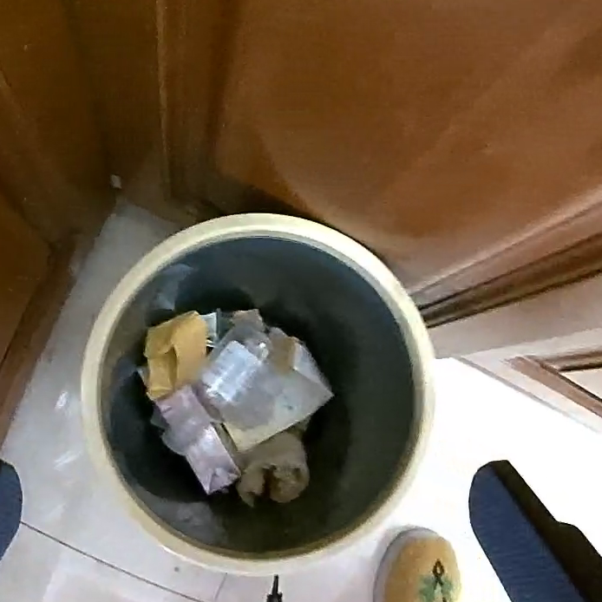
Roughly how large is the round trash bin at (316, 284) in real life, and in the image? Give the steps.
Real size ≈ 23.8 cm
Edges: (256, 214), (256, 573)
Size in the image = 573 − 214 = 359 px
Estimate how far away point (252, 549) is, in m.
0.345
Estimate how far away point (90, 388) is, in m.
0.325
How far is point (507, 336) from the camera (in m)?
0.381
